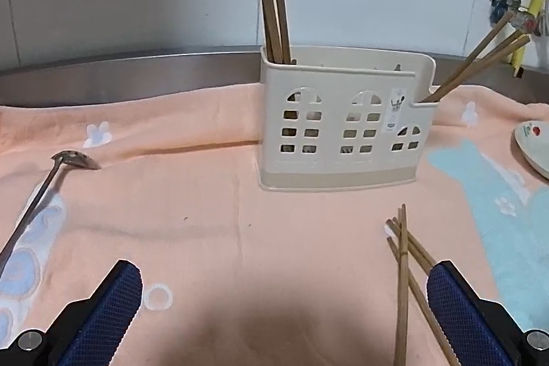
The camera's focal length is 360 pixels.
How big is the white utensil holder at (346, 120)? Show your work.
True span: about 15.6 cm
Opposite edges: (347, 189), (349, 48)
Span in the image = sqrt((349 - 347)^2 + (189 - 48)^2) = 141 px
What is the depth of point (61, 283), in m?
0.253
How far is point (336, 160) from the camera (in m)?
0.376
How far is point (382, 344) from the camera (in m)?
0.243
